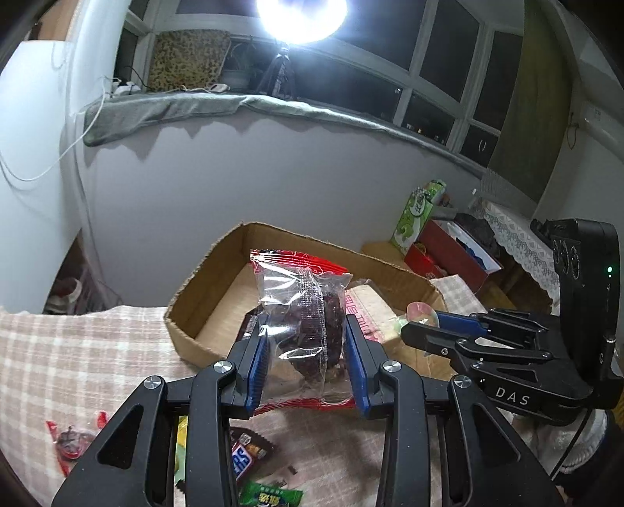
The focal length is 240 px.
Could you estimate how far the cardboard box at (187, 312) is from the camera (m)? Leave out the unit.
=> 0.192
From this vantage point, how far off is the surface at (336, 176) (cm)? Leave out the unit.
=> 67.1
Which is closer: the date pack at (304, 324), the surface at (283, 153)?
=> date pack at (304, 324)
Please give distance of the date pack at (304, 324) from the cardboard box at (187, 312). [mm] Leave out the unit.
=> 145
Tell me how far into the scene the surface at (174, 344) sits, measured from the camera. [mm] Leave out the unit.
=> 173
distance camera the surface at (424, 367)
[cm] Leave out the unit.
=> 22.6
